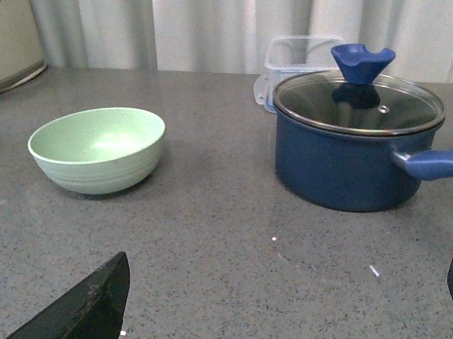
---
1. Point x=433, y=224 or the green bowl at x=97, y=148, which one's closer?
Point x=433, y=224
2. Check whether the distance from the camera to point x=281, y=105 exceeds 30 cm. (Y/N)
Y
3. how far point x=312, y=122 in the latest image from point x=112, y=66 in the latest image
59.9 cm
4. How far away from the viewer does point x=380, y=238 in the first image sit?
34.2 cm
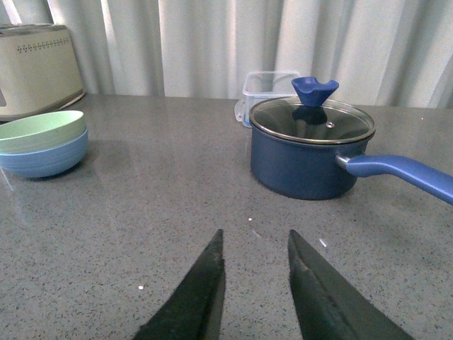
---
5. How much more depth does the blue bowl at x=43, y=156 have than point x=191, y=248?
7.7 cm
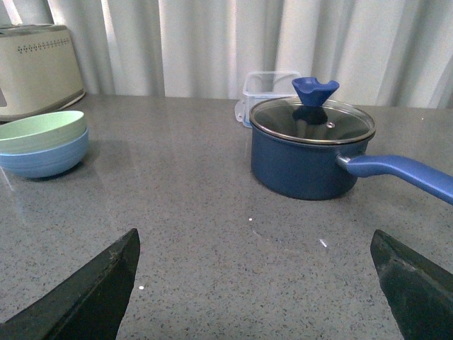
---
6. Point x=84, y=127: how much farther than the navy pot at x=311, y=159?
9.1 cm
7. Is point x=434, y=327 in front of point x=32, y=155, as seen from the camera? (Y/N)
Y
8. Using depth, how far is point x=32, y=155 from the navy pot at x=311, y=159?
36.6 cm
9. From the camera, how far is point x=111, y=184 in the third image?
41.3 cm
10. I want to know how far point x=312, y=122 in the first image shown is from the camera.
34.6 cm
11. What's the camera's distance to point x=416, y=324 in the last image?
8.0 cm
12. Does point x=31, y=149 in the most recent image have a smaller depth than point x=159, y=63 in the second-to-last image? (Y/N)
Y
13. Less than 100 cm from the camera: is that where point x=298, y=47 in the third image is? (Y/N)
Y
